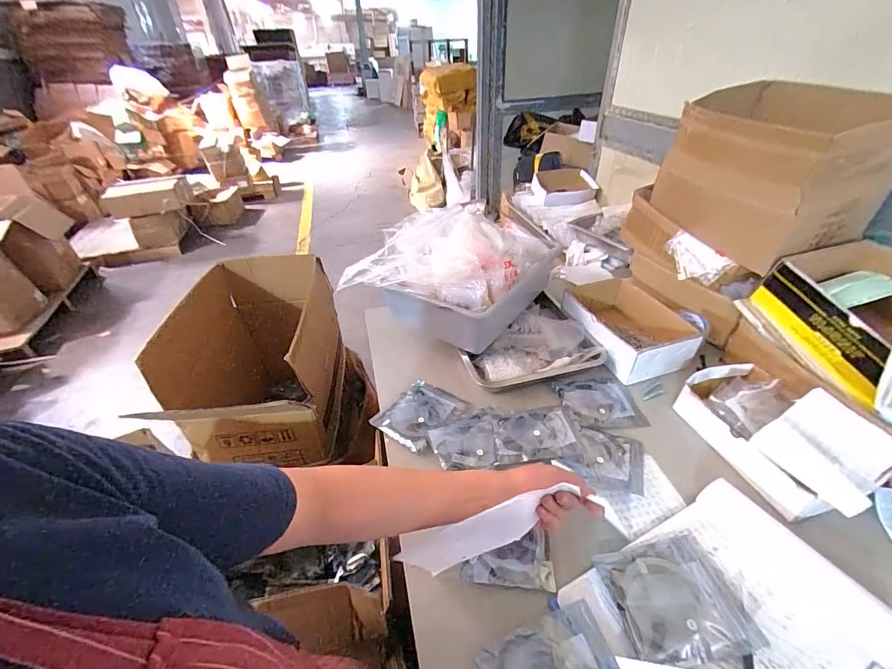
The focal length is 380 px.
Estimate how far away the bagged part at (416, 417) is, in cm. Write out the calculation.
Endpoints: (370, 421), (473, 407)
Actual size ≈ 19.8 cm
Size in pixels = sqrt((473 - 370)^2 + (421 - 407)^2) = 104 px
Distance = focal length * actual size / size in pixels = 380 * 19.8 / 104 = 72.3 cm
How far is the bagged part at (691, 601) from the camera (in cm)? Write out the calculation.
Endpoints: (679, 534), (743, 668)
Actual size ≈ 18.4 cm
Size in pixels = sqrt((743 - 679)^2 + (668 - 534)^2) = 148 px
Distance = focal length * actual size / size in pixels = 380 * 18.4 / 148 = 47.2 cm
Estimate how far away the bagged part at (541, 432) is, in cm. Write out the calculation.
Endpoints: (494, 441), (578, 430)
Actual size ≈ 14.6 cm
Size in pixels = sqrt((578 - 494)^2 + (441 - 430)^2) = 85 px
Distance = focal length * actual size / size in pixels = 380 * 14.6 / 85 = 65.3 cm
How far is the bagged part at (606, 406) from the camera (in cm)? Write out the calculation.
Endpoints: (552, 382), (648, 424)
Actual size ≈ 20.4 cm
Size in pixels = sqrt((648 - 552)^2 + (424 - 382)^2) = 105 px
Distance = focal length * actual size / size in pixels = 380 * 20.4 / 105 = 73.8 cm
